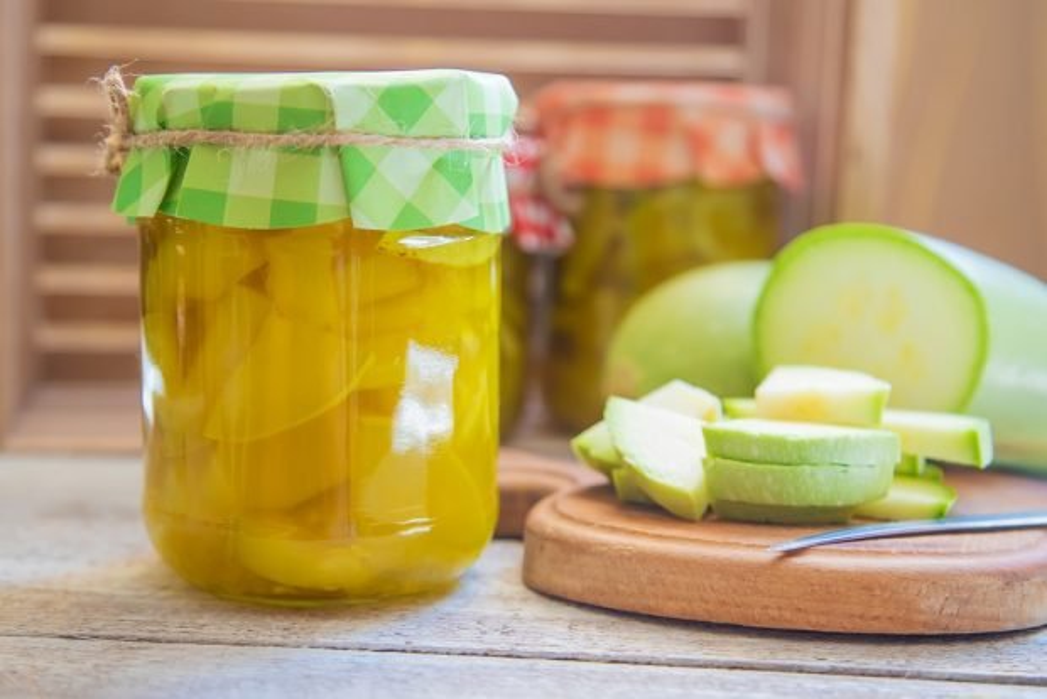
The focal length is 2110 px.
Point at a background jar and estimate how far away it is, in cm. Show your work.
Location: (649, 206)
Edge pixels: (544, 399), (726, 88)
Size in pixels = sqrt((726 - 544)^2 + (399 - 88)^2) = 360 px
Actual size: about 13.2 cm
Depth = focal length * actual size / size in pixels = 2110 * 13.2 / 360 = 77.4 cm
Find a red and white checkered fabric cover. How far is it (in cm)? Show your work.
Location: (667, 132)
Edge pixels: (539, 129), (792, 139)
Size in pixels = sqrt((792 - 539)^2 + (139 - 129)^2) = 253 px
Actual size: about 9.2 cm
Depth = focal length * actual size / size in pixels = 2110 * 9.2 / 253 = 76.7 cm
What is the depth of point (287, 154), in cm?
49.9
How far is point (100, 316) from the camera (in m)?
0.859
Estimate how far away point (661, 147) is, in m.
0.763
